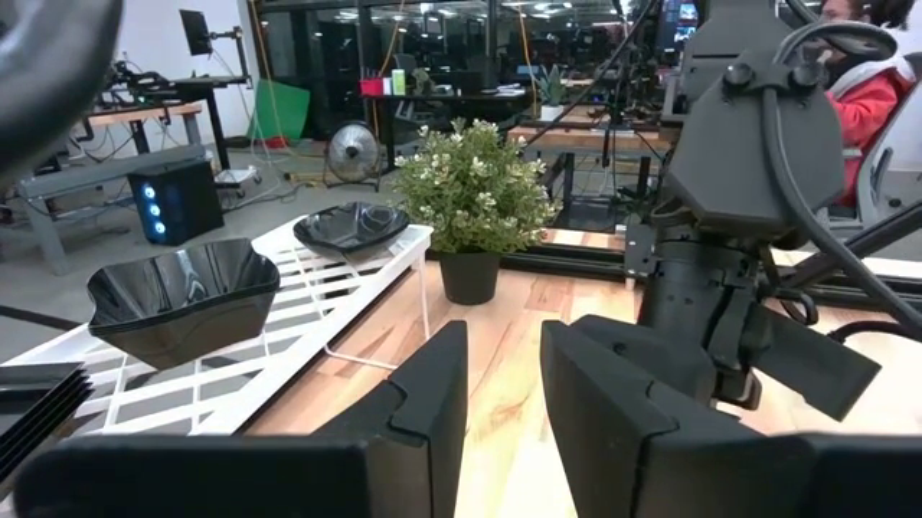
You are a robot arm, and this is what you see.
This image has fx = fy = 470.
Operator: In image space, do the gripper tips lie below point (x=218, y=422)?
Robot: No.
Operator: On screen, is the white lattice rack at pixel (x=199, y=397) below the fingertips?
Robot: Yes.
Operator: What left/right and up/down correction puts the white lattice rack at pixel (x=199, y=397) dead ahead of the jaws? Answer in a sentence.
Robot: Correction is 13.9 cm to the left and 8.2 cm down.
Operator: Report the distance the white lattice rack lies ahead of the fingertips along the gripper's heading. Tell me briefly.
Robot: Still 9.2 cm.
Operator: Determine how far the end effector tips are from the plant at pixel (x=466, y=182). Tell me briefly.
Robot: roughly 41.0 cm
